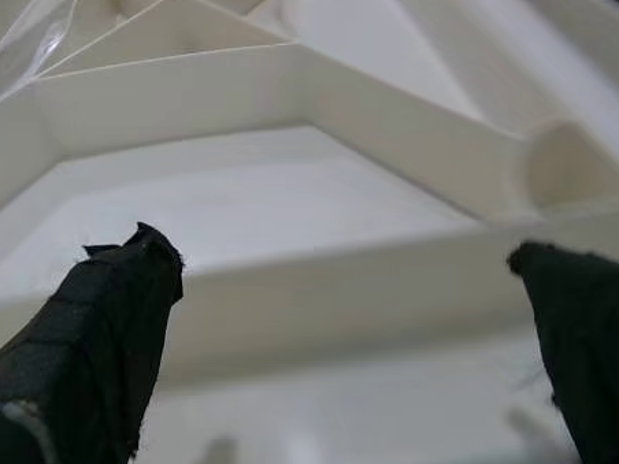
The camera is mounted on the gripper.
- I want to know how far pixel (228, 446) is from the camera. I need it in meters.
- About 0.127 meters.
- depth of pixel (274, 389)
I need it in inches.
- About 5.4 inches.
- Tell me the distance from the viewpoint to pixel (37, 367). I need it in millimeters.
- About 63 millimeters.
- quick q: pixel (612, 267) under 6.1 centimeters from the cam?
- No.
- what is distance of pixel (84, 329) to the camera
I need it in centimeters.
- About 6.8 centimeters.
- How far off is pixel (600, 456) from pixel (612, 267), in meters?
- About 0.026 meters.
